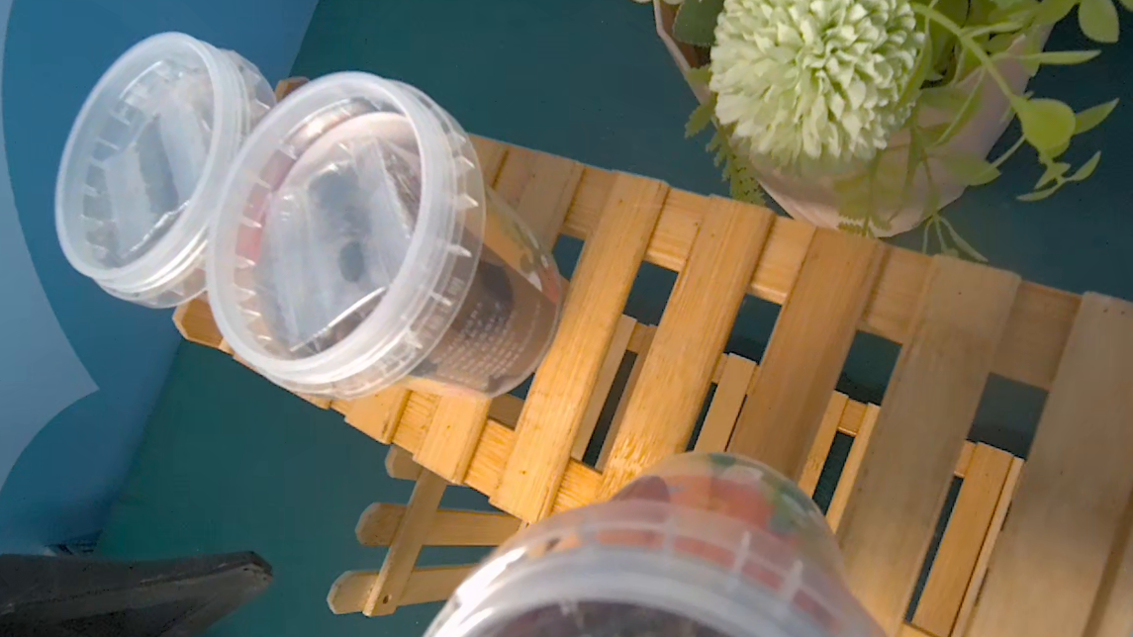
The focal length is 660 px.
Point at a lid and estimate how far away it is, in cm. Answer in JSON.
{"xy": [345, 235], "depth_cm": 15.1}
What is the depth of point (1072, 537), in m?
0.14
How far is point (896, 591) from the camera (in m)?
0.15
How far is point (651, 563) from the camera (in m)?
0.08
